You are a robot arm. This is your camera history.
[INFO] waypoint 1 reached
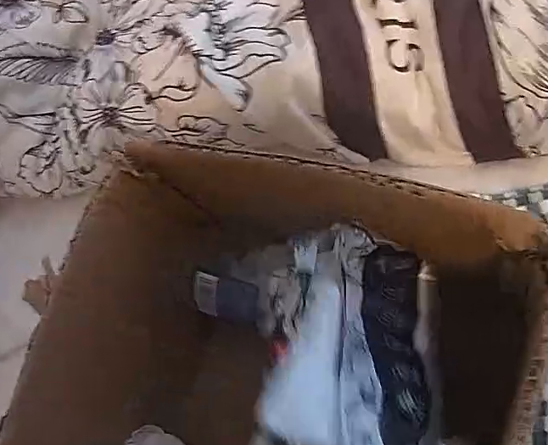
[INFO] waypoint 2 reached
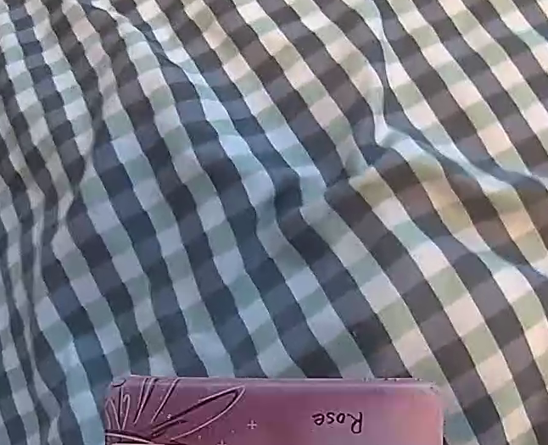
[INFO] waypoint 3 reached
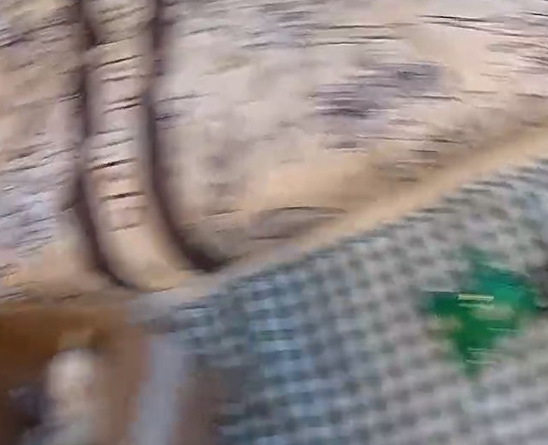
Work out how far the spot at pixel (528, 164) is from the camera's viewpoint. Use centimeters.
39.4 centimeters.
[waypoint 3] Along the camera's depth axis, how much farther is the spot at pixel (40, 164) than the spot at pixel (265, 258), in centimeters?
Close to 7.0 centimeters.
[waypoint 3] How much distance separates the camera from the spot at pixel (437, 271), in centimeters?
It's roughly 38.7 centimeters from the lens.
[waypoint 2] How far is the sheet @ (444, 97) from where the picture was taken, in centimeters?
17.4 centimeters or so.
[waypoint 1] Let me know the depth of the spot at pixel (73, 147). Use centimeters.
It's 42.3 centimeters away.
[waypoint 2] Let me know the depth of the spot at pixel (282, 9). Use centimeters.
Roughly 19.9 centimeters.
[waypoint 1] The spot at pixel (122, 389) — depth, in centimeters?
Somewhere near 26.6 centimeters.
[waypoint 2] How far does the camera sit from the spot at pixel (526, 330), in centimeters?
The depth is 14.0 centimeters.
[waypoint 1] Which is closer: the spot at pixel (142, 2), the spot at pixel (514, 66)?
It looks like the spot at pixel (514, 66) is nearer.
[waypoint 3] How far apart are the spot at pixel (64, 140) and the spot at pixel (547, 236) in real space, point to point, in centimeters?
That's roughly 47.3 centimeters.
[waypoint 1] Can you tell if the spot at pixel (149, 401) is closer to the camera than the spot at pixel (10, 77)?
Yes
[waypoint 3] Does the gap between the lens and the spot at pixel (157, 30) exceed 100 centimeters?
No
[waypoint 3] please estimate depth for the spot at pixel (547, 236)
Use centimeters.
Looks like 35.9 centimeters.
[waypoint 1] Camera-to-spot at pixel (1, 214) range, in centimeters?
Its depth is about 51.8 centimeters.
